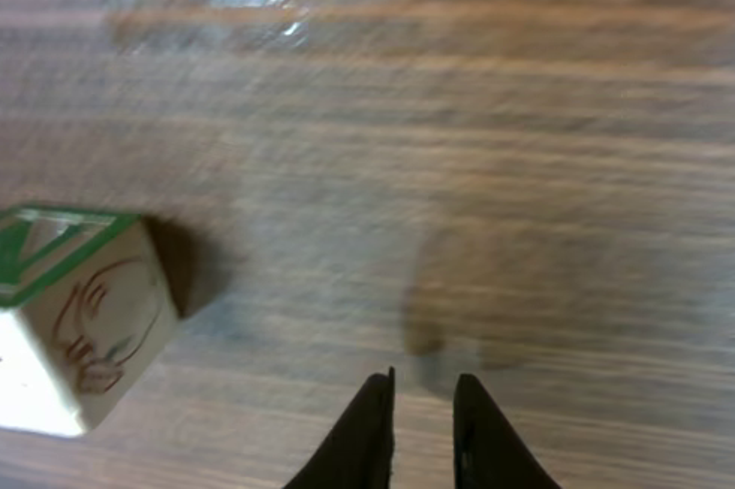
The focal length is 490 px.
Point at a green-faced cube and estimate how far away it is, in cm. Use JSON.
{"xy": [63, 317], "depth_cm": 7.9}
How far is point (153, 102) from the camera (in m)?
0.082
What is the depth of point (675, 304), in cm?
8.7
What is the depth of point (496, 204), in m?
0.082
